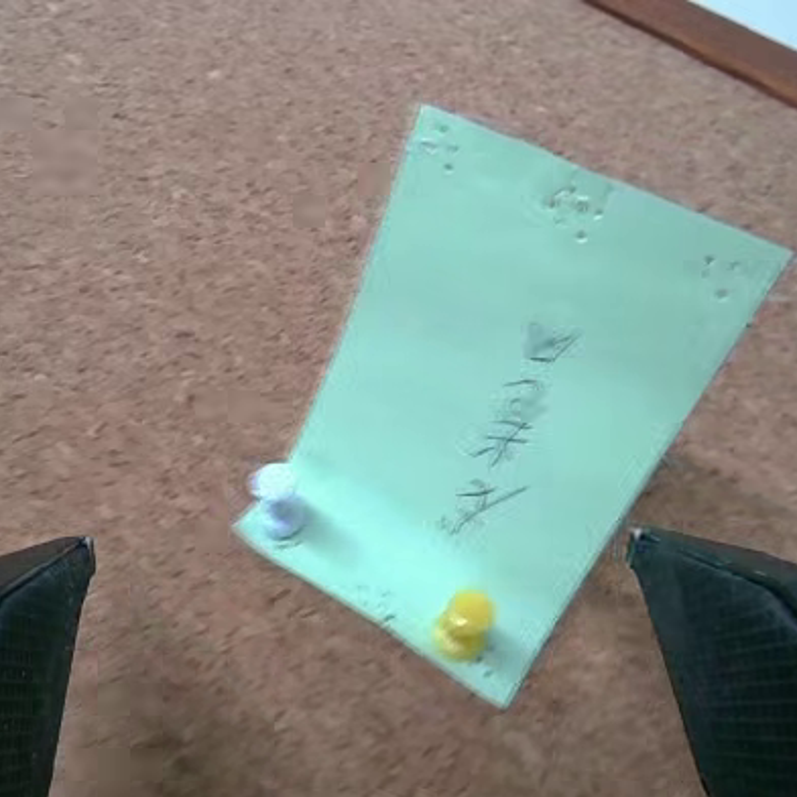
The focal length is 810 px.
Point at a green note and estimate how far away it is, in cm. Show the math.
Location: (527, 476)
Edges: (341, 601), (609, 179)
Apparent size = √((609 − 341)² + (601 − 179)²) = 500 px
Real size ≈ 7.2 cm
Distance from the camera = focal length × real size / apparent size = 810 × 7.2 / 500 = 11.7 cm
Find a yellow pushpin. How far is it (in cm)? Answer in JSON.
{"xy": [466, 623], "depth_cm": 11.4}
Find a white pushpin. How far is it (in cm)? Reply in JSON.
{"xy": [277, 495], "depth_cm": 12.2}
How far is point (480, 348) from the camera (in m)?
0.124
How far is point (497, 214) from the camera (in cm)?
11.9
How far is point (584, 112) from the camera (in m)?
0.191
